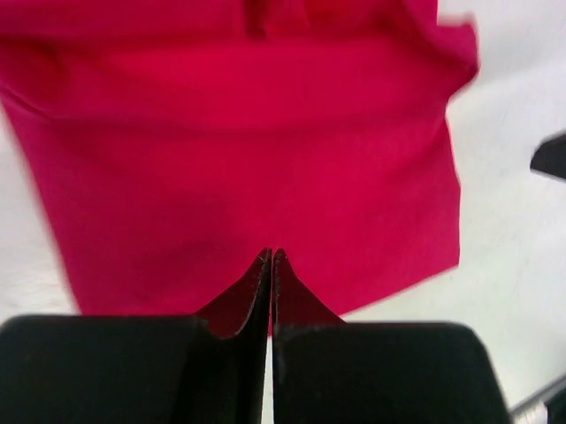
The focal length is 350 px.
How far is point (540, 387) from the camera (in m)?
0.385
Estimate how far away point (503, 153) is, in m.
0.269
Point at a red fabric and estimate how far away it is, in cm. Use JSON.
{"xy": [195, 134], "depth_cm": 16.6}
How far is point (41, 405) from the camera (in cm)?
2.9
